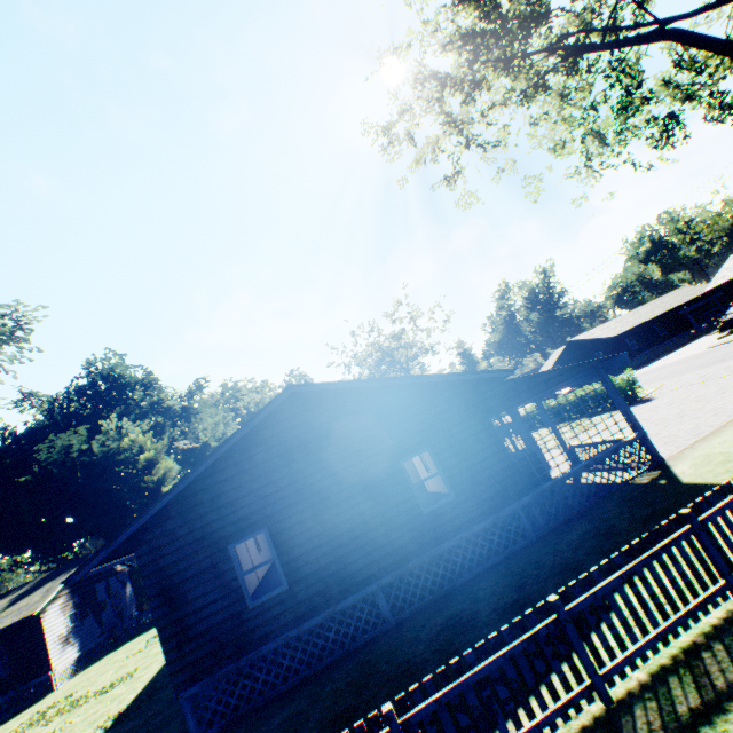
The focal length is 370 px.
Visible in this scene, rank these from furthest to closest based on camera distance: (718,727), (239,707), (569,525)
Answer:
(569,525) > (239,707) > (718,727)

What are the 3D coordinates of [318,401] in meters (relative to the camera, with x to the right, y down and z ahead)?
(-1.40, 1.03, 10.82)

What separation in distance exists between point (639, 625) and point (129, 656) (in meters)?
26.0

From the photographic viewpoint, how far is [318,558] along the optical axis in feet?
31.5

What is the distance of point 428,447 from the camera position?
10.8 m

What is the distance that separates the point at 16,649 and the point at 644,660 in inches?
1248

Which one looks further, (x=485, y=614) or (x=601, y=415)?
(x=601, y=415)

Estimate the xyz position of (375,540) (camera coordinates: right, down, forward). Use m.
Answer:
(0.23, 4.67, 9.87)

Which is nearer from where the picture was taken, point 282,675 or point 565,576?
point 565,576

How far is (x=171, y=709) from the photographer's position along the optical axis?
10.8 metres

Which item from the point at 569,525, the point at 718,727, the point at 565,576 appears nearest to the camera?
the point at 718,727

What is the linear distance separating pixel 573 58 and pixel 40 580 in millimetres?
43014

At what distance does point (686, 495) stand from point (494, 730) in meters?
7.21

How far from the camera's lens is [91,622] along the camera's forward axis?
25.3 meters

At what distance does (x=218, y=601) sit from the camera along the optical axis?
9070 mm

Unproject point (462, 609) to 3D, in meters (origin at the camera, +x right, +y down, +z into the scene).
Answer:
(2.21, 5.63, 8.48)

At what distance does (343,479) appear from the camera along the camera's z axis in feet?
33.6

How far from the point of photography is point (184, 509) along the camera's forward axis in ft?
31.5

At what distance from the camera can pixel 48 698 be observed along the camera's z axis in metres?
20.0

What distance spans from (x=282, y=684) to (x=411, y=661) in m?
3.62

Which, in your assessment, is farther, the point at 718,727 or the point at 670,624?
the point at 670,624

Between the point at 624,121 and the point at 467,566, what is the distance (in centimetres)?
1932

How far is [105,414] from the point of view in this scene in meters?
46.8
